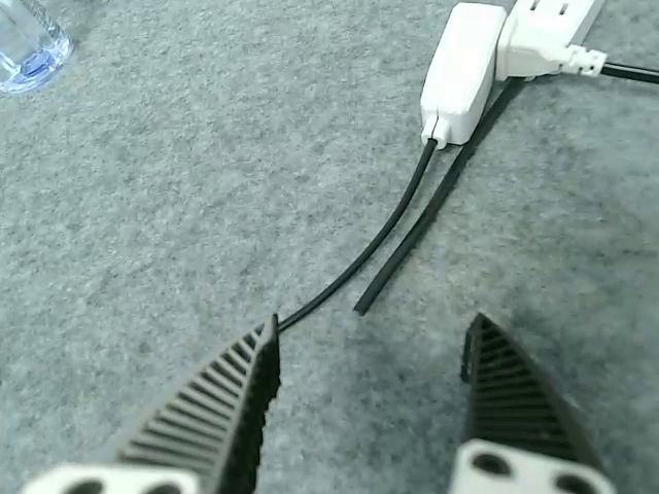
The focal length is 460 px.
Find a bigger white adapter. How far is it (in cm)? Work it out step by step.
Pixel: (460, 72)
Edge pixels: (430, 65), (492, 84)
Size in pixels = √((492 - 430)² + (84 - 65)²) = 65 px
Real size ≈ 2.7 cm
Depth = focal length × real size / size in pixels = 460 × 2.7 / 65 = 19.1 cm
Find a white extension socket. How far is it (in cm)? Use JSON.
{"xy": [539, 23], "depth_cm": 19.2}
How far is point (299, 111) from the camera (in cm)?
23.9
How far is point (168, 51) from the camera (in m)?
0.300
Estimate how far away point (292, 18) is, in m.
0.280
